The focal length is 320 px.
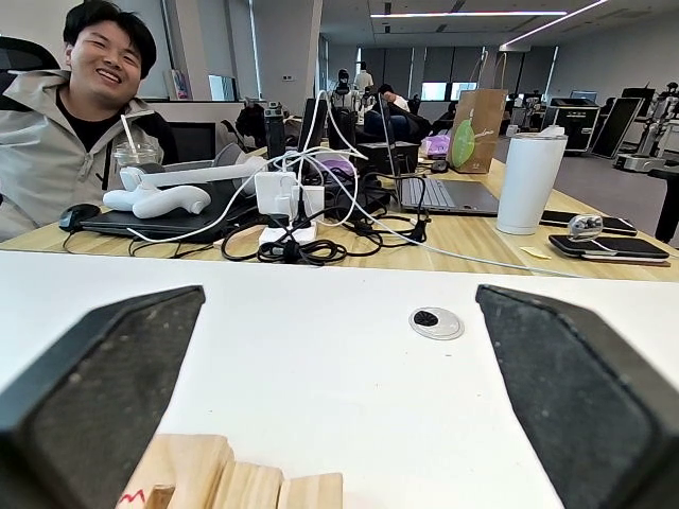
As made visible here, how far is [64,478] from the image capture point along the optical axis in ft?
0.162

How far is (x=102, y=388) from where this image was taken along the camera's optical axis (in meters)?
0.058

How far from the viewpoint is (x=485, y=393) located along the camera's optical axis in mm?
273

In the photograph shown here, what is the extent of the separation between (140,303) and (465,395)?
0.880 feet

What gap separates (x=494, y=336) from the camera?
0.089 metres

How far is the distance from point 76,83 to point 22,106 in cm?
13.3

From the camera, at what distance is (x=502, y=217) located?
0.626 meters

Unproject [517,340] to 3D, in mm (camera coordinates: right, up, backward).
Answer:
(43, -16, -78)

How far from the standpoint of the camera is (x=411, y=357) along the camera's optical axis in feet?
1.017

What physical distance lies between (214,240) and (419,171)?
0.888 metres

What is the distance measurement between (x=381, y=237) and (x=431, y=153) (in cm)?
103.1

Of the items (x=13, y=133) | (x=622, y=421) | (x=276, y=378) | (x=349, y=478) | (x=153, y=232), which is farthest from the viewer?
(x=13, y=133)

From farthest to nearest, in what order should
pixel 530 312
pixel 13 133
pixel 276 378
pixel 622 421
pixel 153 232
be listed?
pixel 13 133 > pixel 153 232 > pixel 276 378 > pixel 530 312 > pixel 622 421

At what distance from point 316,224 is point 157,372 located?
1.742ft

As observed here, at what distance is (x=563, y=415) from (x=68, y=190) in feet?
3.584

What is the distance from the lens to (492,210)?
72.5 cm

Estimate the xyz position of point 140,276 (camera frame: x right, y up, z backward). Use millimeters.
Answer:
(-274, -3, -446)

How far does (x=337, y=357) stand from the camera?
30.9cm

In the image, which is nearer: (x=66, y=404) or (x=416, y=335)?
(x=66, y=404)

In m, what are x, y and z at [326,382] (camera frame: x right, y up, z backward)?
(-0.011, -0.095, -0.282)

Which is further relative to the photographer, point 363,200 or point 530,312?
point 363,200

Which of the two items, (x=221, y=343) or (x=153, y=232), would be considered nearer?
(x=221, y=343)

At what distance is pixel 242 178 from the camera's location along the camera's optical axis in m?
0.698
